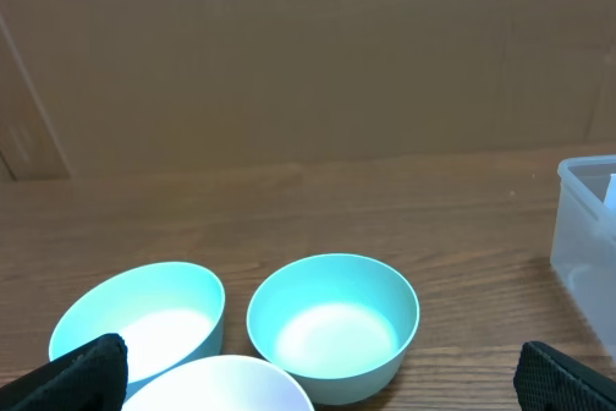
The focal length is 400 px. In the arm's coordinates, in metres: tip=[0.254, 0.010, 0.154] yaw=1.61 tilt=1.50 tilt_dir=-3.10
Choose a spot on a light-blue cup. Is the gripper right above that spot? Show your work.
Light-blue cup: pixel (333, 310)
Going straight down, the gripper lands: below the picture
Gap right in the picture ~ -0.003 m
Gap up in the picture ~ 0.181 m
Picture right, in the arm's axes = (cos(yaw), sin(yaw)) = (cos(1.61), sin(1.61)) = (-0.039, 0.999)
Picture up, in the arm's axes = (-sin(yaw), cos(yaw)) = (-0.999, -0.039)
Move = gap right * picture right + gap up * picture up = -0.003 * (-0.039, 0.999) + 0.181 * (-0.999, -0.039) = (-0.181, -0.010) m
Target = tip + move = (0.254, 0.010) + (-0.181, -0.010) = (0.073, 0.000) m
Distance to move = sqrt((-0.181)**2 + (-0.010)**2) = 0.181 m
Lined up (within 0.02 m)? 0.181 >= 0.02, so no
